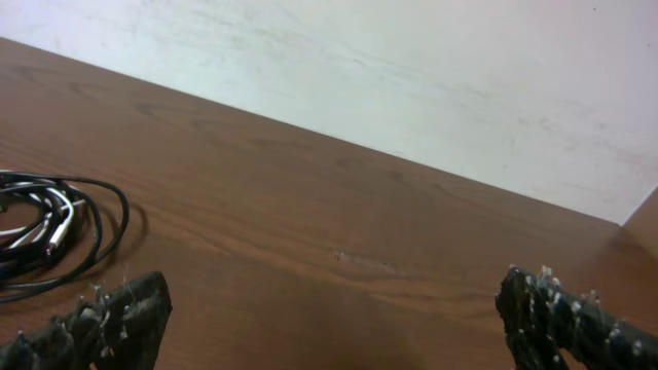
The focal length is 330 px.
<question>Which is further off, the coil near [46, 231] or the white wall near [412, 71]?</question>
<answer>The white wall</answer>
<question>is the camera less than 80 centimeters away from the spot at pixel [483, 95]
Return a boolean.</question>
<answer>True</answer>
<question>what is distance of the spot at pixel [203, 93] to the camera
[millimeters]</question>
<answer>613 millimeters</answer>
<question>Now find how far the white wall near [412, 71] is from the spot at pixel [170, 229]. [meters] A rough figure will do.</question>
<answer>0.44 meters</answer>
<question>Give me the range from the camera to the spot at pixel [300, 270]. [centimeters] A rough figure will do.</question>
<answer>33 centimeters</answer>
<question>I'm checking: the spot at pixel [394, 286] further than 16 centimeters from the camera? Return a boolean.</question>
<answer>True</answer>
